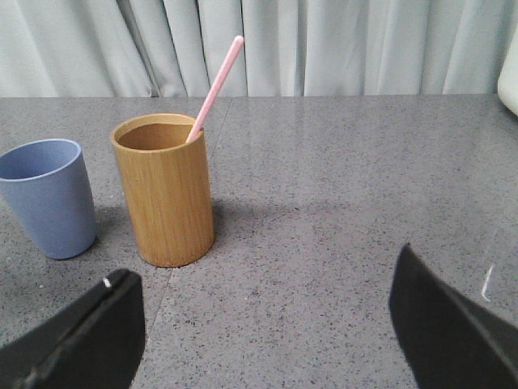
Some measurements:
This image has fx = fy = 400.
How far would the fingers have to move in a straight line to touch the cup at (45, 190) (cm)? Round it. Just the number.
31
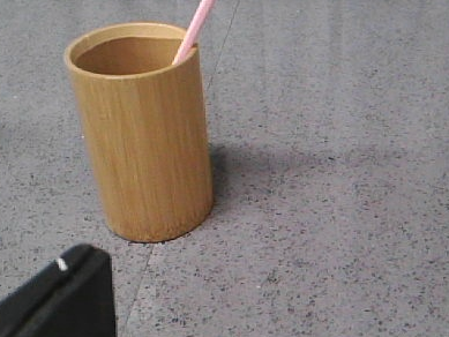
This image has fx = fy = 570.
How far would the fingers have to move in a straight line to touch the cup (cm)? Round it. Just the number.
24
